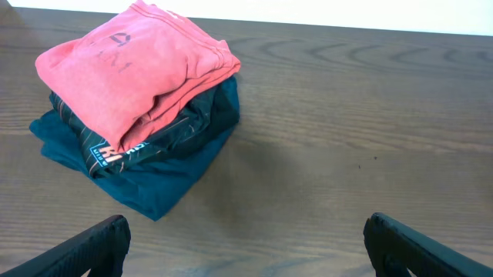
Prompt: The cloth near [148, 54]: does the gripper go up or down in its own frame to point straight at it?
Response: up

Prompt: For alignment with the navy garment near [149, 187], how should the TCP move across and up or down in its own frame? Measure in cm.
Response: left 13.1 and down 13.2

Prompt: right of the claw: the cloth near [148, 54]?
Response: no

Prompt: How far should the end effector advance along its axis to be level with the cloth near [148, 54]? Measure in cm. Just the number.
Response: 26.6

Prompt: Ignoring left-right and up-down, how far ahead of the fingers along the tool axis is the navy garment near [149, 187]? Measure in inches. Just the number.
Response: 7.9

